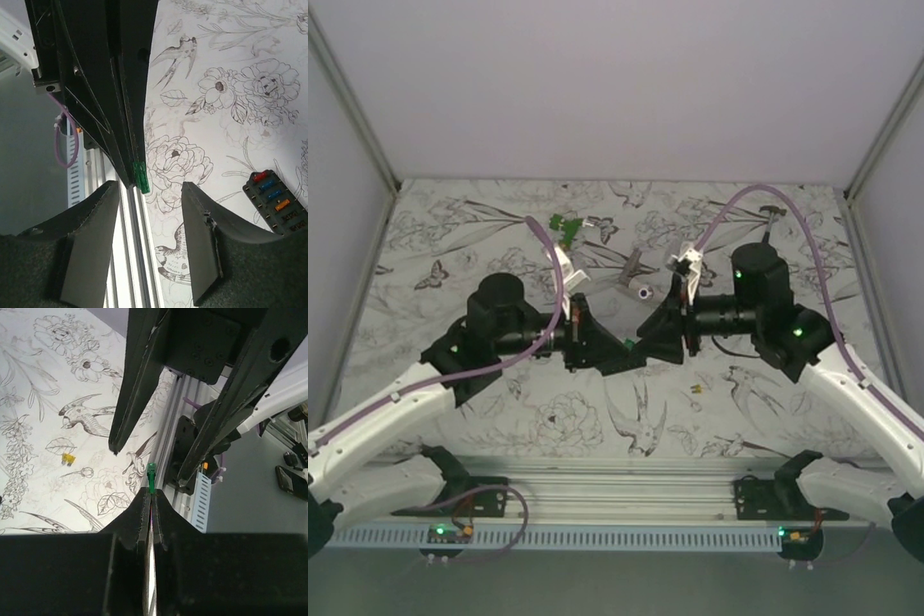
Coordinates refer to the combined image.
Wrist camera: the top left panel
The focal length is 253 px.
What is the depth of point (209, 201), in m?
0.107
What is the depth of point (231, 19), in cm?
52.7
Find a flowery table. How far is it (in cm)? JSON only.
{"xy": [254, 77], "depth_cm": 45.5}
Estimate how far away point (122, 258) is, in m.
0.417
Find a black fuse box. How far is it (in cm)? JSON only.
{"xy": [276, 200], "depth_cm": 33.9}
